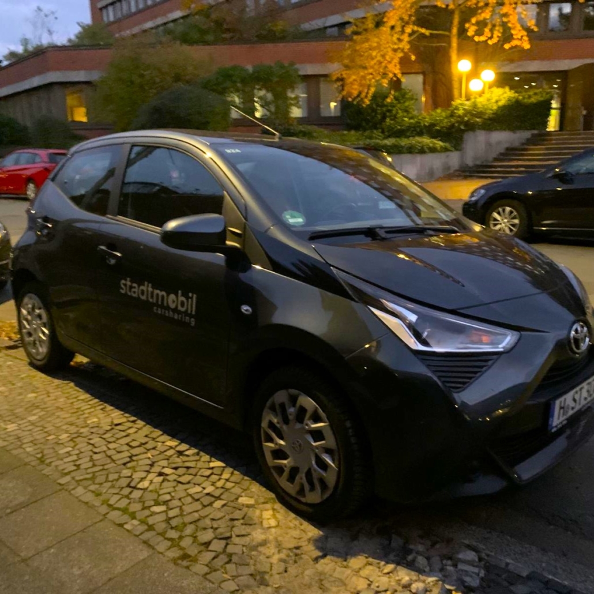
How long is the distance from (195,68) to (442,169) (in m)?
9.85

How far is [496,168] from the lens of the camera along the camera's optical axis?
20.3 metres

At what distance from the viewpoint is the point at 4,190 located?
62.5 feet

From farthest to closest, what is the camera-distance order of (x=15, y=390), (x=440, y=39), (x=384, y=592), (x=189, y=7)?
(x=189, y=7) > (x=440, y=39) > (x=15, y=390) > (x=384, y=592)

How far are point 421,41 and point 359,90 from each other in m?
5.24

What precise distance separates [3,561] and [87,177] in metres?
2.50

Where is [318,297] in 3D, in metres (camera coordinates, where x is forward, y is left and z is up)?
(2.74, -0.09, 0.00)

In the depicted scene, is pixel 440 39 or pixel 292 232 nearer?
pixel 292 232

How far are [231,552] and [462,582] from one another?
91 centimetres

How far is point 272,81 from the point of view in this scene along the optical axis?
2466cm

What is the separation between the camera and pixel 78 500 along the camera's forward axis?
3098mm

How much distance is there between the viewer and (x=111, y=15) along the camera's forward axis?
49344 mm

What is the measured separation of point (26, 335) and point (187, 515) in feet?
8.52

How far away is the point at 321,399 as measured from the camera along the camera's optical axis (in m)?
2.69

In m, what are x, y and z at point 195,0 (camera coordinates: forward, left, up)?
(32.38, 4.97, 14.48)

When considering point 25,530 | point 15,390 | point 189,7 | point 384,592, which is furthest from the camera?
point 189,7

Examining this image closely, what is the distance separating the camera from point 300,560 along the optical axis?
263 centimetres

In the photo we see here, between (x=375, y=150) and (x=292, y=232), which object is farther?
(x=375, y=150)

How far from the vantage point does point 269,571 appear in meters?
2.56

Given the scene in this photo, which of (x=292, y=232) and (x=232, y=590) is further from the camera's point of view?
(x=292, y=232)

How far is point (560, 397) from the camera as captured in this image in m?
2.68

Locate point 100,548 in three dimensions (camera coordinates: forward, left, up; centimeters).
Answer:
(272, 81, -103)

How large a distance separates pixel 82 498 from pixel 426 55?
2674 cm
